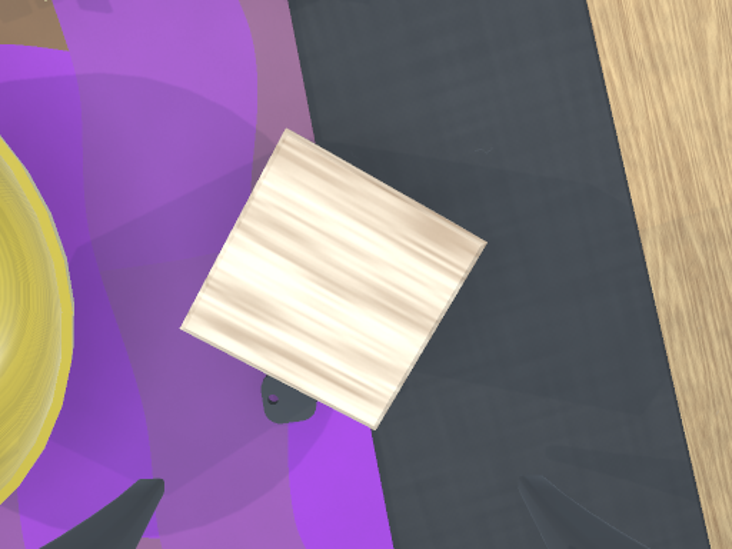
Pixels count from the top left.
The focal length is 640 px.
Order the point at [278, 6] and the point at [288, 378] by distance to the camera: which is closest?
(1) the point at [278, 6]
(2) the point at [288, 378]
(2)
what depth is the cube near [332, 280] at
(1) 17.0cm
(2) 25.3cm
(1)
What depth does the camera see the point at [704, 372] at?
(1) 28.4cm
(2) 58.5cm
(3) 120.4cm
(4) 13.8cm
(3)
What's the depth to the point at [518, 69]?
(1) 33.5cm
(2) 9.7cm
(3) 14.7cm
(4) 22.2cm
(4)
